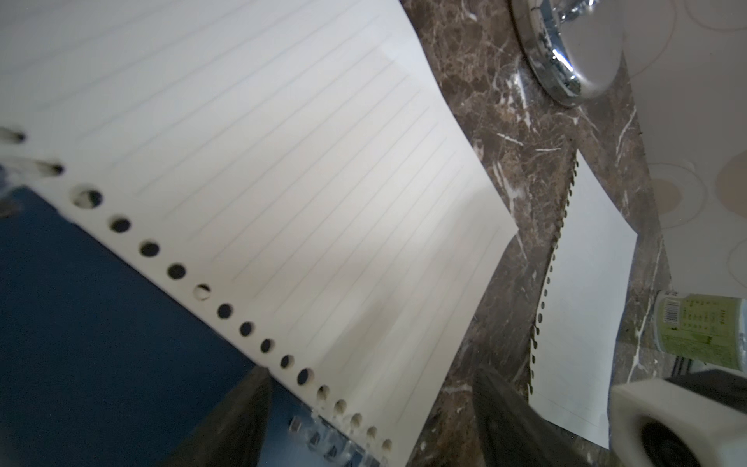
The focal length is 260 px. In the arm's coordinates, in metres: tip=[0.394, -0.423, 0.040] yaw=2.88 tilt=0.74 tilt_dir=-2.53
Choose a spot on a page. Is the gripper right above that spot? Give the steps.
Page: at (250, 132)
Spot straight below the gripper: (345, 359)
Gap right in the picture ≈ -0.041 m
Gap up in the picture ≈ 0.086 m
Picture right, in the arm's axes = (cos(yaw), sin(yaw)) = (cos(2.88), sin(2.88)) = (-0.966, 0.259)
Picture up, in the arm's axes = (-sin(yaw), cos(yaw)) = (-0.259, -0.966)
Move = gap right · picture right + gap up · picture up = -0.041 · (-0.966, 0.259) + 0.086 · (-0.259, -0.966) = (0.017, -0.094) m
Target = tip + move = (0.394, -0.423) + (0.017, -0.094) = (0.411, -0.517) m
Length of the move = √(0.017² + (-0.094)²) = 0.096 m
Lined up (within 0.02 m)? 0.096 ≥ 0.02, so no
